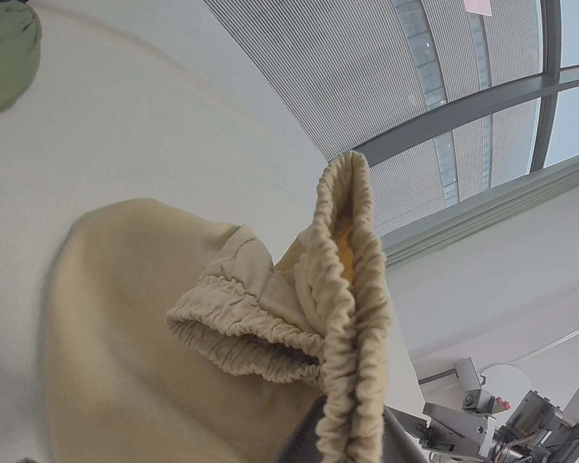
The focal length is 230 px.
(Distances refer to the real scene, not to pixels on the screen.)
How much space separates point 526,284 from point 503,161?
104.7cm

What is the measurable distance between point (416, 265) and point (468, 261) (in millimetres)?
484

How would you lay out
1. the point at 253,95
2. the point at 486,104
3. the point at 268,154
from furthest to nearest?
the point at 486,104 → the point at 253,95 → the point at 268,154

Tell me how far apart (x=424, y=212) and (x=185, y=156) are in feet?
6.043

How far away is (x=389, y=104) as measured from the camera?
117.6 cm

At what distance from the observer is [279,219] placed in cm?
43.2

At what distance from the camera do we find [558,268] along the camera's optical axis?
112.1 cm

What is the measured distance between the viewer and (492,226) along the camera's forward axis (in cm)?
162.4

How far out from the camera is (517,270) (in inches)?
53.31

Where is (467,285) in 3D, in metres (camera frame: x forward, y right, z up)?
(1.565, 1.486, -0.409)

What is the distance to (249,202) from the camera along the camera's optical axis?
373mm

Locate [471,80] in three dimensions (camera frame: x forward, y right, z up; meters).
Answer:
(1.003, 0.970, 0.943)

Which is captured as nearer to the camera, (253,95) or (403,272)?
(253,95)

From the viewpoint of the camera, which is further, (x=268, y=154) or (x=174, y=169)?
(x=268, y=154)

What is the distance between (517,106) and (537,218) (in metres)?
1.104

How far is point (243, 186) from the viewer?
1.256 feet

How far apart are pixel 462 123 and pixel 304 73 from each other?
3.020 feet

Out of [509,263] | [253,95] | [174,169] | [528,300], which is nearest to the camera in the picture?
[174,169]

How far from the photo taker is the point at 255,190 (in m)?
0.407

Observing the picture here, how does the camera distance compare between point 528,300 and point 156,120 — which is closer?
point 156,120

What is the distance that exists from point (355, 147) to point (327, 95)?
1.162ft

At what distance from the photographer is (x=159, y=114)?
0.281 meters

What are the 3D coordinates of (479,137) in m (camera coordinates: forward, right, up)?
(1.199, 1.191, 0.693)
